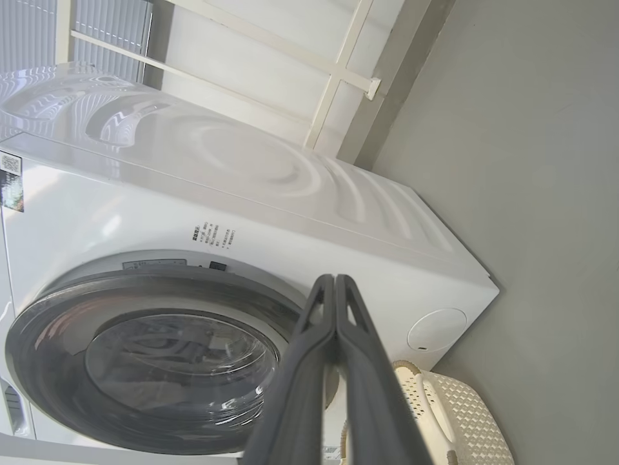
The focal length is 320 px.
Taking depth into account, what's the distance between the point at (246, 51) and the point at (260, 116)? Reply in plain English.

The distance separating the point at (246, 51) and the point at (260, 116) is roughly 20.8 cm.

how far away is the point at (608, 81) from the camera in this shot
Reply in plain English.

Along the camera's viewing axis, the point at (608, 81) is 41.4 cm out.

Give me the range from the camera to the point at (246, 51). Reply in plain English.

The photo places the point at (246, 51) at a depth of 102.0 cm.

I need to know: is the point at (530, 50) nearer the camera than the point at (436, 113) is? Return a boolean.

True

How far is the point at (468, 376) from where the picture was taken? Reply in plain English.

From the look of it, the point at (468, 376) is 52.9 cm from the camera.

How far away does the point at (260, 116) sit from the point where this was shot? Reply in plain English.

The point at (260, 116) has a depth from the camera of 112.9 cm.

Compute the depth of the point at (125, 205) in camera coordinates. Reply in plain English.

Relative to the camera, the point at (125, 205) sits at a depth of 35.5 cm.

